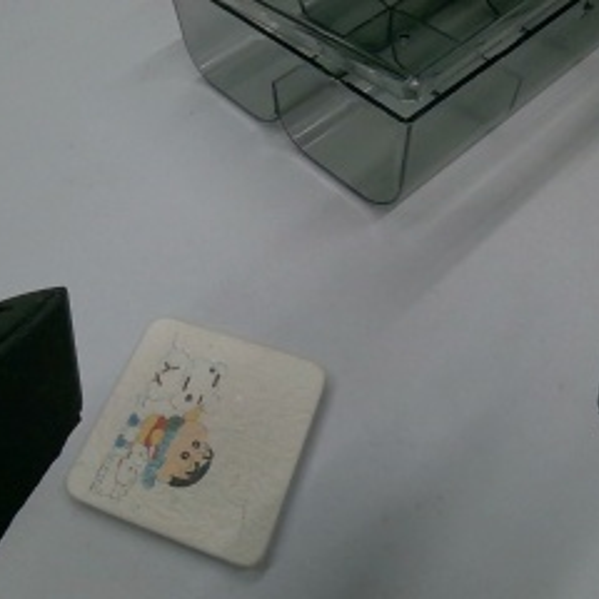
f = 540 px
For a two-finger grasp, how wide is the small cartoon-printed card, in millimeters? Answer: about 56 mm
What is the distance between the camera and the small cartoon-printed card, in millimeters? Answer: about 146 mm
